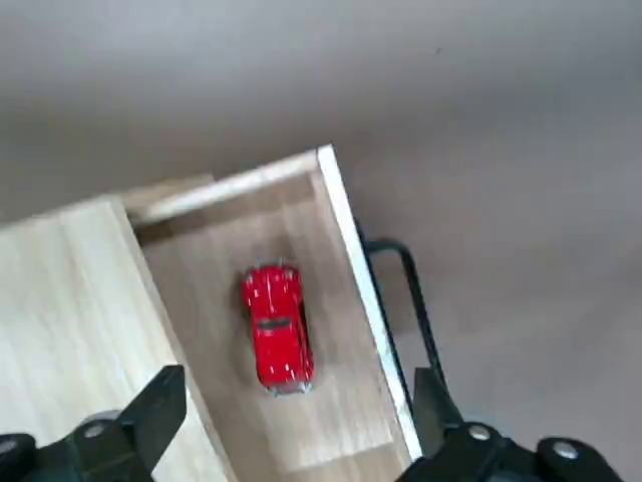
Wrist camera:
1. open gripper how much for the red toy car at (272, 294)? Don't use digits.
Forty-one millimetres.
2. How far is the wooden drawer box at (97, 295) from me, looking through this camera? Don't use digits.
Two hundred thirty-three millimetres.
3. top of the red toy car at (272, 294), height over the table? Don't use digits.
One hundred fifty-eight millimetres.
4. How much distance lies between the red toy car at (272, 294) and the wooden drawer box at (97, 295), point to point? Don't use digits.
One hundred thirteen millimetres.
